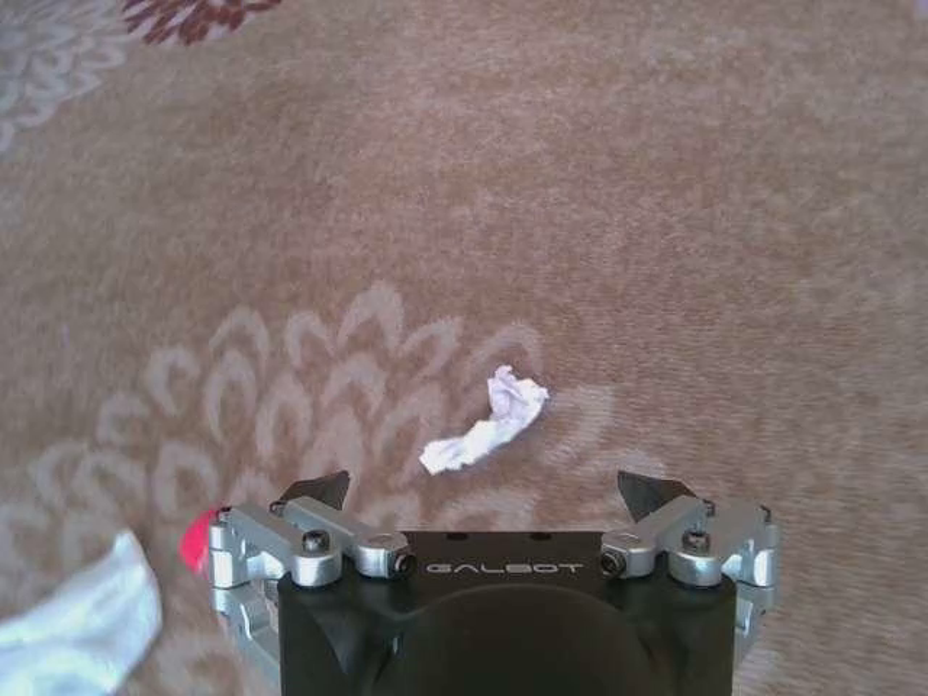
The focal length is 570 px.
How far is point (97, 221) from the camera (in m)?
0.461
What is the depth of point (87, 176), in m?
0.492
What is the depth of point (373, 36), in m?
0.512
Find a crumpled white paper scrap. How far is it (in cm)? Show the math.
Pixel: (487, 427)
Edges: (445, 470), (530, 378)
Size in pixels = sqrt((530 - 445)^2 + (470 - 378)^2) = 125 px
Physical size: about 6.9 cm
Depth = focal length * physical size / size in pixels = 570 * 6.9 / 125 = 31.5 cm
